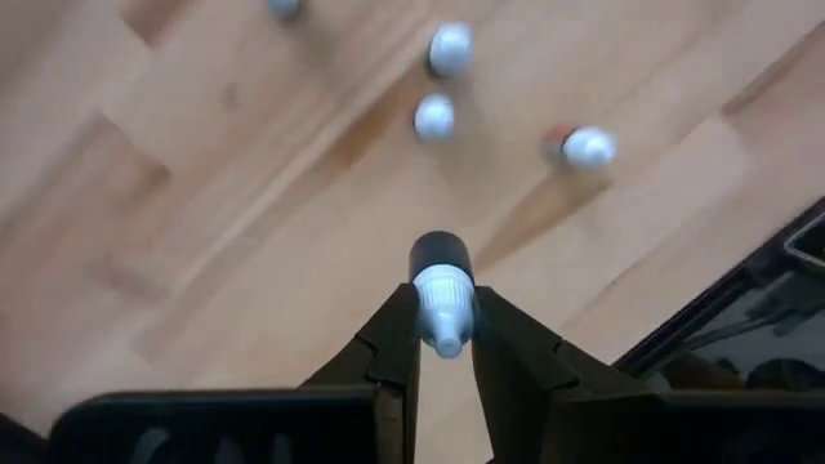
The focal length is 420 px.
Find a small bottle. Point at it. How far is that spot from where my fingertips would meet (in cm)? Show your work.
Where the fingertips would meet: at (454, 309), depth ≈ 11.0 cm
Small bottle: at (580, 143), depth ≈ 19.6 cm
Ahead = object depth - fingertip depth = 19.6 - 11.0 = 8.6 cm
Right of the fingertips ≈ 6.8 cm
Down from the fingertips ≈ -6.3 cm
Distance = √(ahead² + right² + down²) = √(8.6² + 6.8² + (-6.3)²) = 12.6 cm
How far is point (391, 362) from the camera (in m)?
0.07
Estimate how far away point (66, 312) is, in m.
0.24
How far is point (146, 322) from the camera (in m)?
0.24
